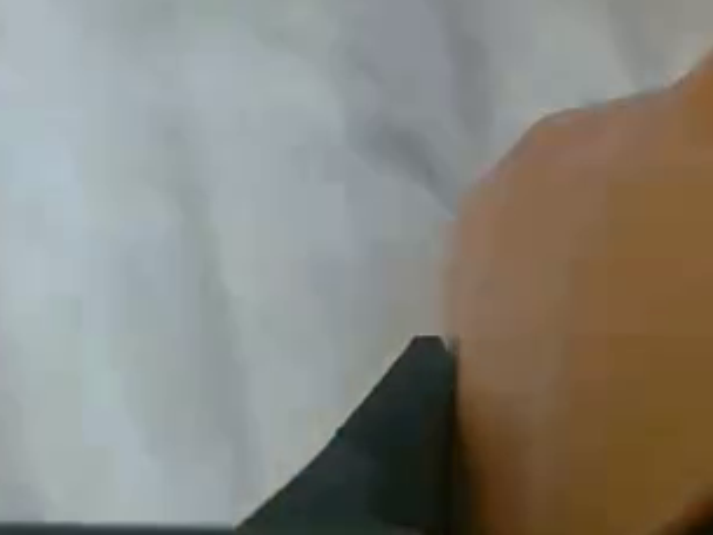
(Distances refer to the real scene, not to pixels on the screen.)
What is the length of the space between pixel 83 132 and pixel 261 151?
0.064 meters

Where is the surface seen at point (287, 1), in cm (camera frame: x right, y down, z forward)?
(-2.4, -9.2, 25.9)

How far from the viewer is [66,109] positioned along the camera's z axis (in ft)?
0.880

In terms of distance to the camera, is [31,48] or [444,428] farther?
[31,48]

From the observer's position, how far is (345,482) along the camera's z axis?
65mm

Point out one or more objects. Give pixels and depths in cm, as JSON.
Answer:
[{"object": "wall", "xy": [125, 160], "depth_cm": 26.6}]

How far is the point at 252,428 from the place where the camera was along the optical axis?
261mm

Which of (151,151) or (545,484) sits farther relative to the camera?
(151,151)

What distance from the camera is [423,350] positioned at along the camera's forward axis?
0.322 feet

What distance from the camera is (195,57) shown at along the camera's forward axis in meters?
0.263

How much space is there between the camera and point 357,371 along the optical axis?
25.7cm

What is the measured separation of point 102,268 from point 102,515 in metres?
0.085

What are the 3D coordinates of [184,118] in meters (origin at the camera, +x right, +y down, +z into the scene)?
(-0.060, -0.052, 0.264)

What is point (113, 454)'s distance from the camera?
26.7cm

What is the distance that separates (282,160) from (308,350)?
0.213ft

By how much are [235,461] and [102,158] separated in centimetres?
11.4

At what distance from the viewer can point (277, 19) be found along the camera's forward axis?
0.852ft
